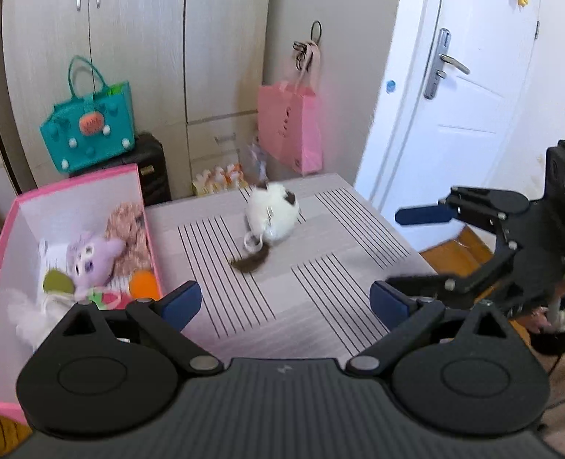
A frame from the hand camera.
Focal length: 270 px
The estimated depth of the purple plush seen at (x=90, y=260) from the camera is 0.280 metres.
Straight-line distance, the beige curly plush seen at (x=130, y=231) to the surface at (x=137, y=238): 0.014 metres.
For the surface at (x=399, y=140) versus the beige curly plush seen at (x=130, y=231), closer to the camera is the beige curly plush seen at (x=130, y=231).
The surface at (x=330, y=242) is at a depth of 0.426 metres.
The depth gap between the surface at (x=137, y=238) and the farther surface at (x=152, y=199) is 0.601 metres.
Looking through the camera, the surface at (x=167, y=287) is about 0.326 metres away.
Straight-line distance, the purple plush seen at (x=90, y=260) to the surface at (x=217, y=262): 0.174 metres.
